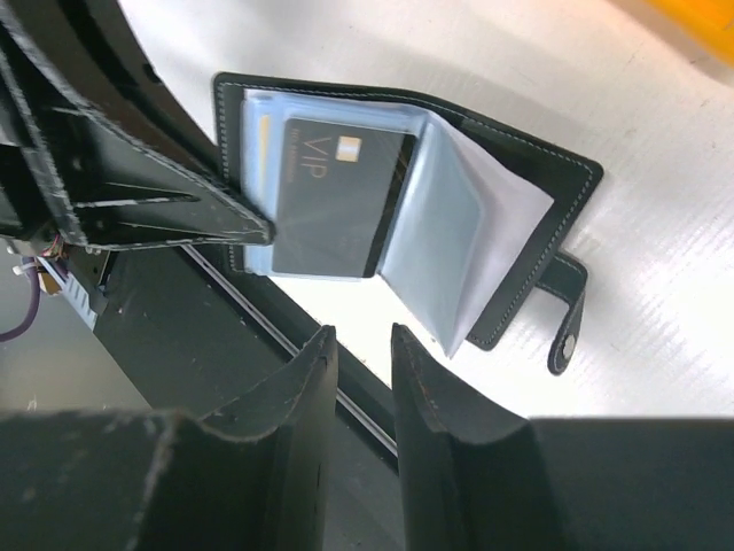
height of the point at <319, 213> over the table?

2.1 inches

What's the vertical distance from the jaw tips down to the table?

3.8 inches

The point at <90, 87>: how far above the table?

5.0 inches

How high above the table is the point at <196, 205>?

3.4 inches

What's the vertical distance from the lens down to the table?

8.8 inches

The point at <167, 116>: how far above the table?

3.8 inches

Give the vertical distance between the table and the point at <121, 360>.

0.0 inches

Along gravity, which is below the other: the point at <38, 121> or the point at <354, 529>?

the point at <354, 529>

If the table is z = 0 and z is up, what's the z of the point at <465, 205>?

2.0 inches

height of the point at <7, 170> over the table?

5.5 inches

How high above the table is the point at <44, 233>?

5.0 inches

